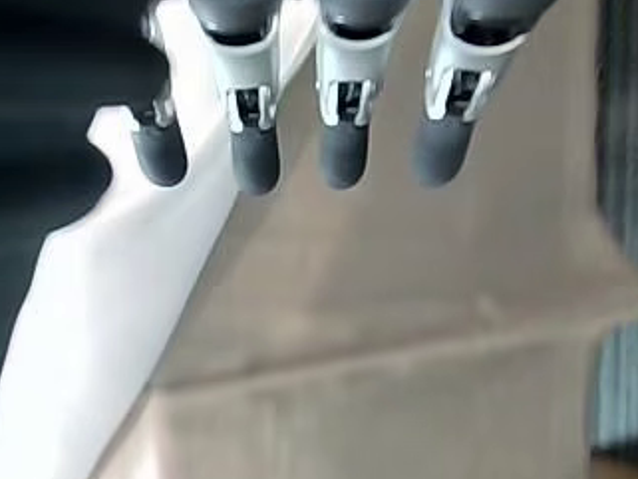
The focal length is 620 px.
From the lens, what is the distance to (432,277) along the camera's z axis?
0.382 metres

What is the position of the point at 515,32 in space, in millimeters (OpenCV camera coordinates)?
(37, -39, 129)

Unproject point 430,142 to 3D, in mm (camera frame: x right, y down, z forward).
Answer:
(30, -26, 176)

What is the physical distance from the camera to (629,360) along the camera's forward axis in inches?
26.91

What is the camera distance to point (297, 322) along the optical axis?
1.099 ft

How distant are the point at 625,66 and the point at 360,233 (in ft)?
1.477

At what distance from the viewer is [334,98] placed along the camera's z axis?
166mm

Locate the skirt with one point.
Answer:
[436,434]

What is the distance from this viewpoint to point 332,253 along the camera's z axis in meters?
0.347

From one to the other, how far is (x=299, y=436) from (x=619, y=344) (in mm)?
469

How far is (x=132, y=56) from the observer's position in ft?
0.206

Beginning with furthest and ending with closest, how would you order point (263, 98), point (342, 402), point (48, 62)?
1. point (342, 402)
2. point (263, 98)
3. point (48, 62)

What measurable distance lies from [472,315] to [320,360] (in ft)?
0.359

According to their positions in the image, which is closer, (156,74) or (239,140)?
(156,74)

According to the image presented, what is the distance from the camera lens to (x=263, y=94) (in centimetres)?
15.0

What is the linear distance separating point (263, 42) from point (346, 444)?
0.266 metres

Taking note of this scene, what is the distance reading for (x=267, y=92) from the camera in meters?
0.151
